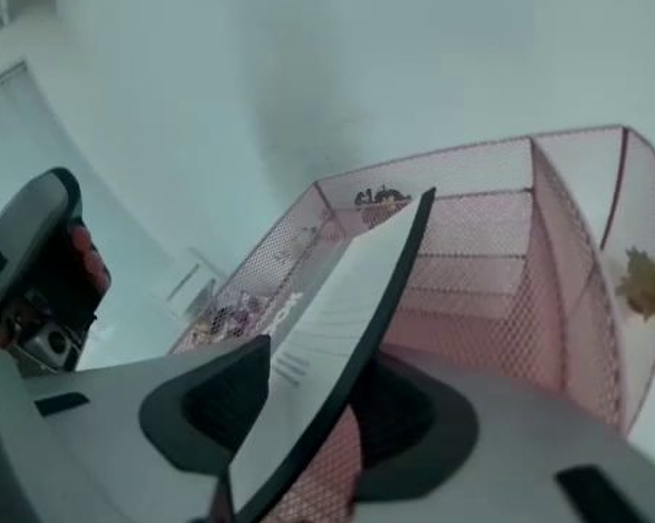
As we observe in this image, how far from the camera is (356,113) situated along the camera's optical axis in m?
0.381

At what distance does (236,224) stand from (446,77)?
791 millimetres

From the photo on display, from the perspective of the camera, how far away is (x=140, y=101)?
48.3 cm

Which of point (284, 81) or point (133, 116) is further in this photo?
point (133, 116)

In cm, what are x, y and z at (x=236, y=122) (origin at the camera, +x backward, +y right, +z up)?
(-47.4, -23.6, 36.6)

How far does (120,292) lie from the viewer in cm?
83.0

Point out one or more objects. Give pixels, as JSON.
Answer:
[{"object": "organizer", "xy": [534, 259]}, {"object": "notebook", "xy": [339, 294]}]

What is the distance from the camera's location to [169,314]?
3.328 feet

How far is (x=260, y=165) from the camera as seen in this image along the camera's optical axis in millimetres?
560

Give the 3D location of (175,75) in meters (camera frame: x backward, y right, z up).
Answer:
(-0.400, -0.425, 0.524)

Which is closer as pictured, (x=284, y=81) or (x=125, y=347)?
(x=284, y=81)

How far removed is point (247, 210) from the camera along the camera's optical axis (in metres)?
0.720

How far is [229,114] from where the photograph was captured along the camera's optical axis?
463 millimetres

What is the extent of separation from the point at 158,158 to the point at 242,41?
63.0 cm

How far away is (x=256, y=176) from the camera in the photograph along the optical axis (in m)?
0.599

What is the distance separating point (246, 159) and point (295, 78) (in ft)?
0.908

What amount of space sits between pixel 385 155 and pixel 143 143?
0.921 metres

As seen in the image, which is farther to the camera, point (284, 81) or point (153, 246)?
point (153, 246)
